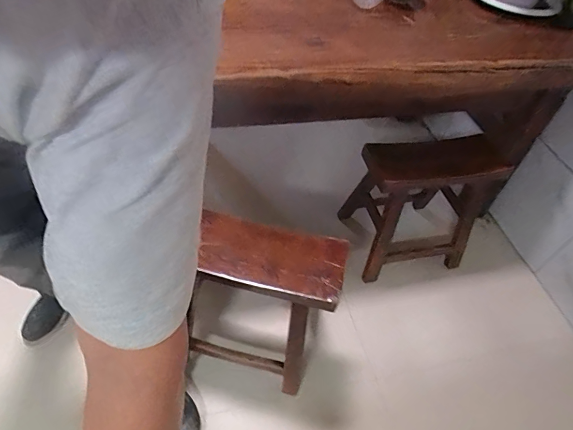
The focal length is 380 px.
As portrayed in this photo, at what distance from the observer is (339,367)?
4.311 feet

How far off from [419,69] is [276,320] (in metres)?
0.857

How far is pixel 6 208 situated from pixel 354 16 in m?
1.020

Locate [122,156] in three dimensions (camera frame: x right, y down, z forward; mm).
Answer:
(-83, -30, 193)

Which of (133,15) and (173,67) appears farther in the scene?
(173,67)

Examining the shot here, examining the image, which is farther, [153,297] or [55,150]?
[153,297]

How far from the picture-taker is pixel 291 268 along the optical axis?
0.904 meters

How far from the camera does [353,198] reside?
5.222 ft

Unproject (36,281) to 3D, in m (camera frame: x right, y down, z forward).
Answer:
(-0.468, 0.125, 0.713)

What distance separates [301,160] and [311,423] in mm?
1128

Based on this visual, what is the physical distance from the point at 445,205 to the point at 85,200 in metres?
1.477

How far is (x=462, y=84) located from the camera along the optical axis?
933mm

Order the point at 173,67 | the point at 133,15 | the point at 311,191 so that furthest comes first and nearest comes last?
the point at 311,191
the point at 173,67
the point at 133,15

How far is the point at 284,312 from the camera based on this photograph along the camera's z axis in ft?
4.122

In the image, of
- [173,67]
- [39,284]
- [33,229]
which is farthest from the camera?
[39,284]

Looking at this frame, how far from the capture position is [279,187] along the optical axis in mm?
1895

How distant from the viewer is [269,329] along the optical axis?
1251 millimetres

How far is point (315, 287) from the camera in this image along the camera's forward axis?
868mm

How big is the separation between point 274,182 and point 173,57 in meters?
1.746

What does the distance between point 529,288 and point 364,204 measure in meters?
0.739

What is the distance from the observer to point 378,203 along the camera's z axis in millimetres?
1391

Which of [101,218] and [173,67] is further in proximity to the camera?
[101,218]

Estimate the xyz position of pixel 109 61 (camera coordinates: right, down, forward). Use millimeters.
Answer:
(-72, -62, 155)
